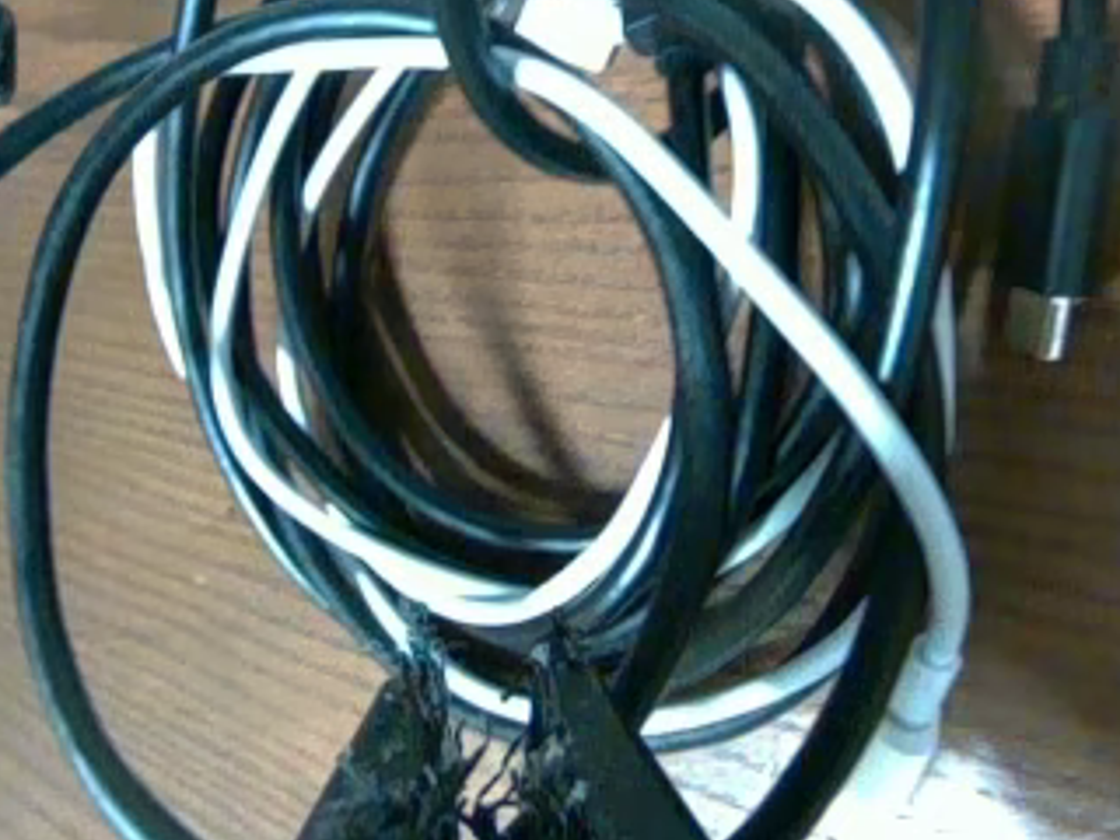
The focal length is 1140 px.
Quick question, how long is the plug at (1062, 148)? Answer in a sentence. It's 3.2 centimeters long.
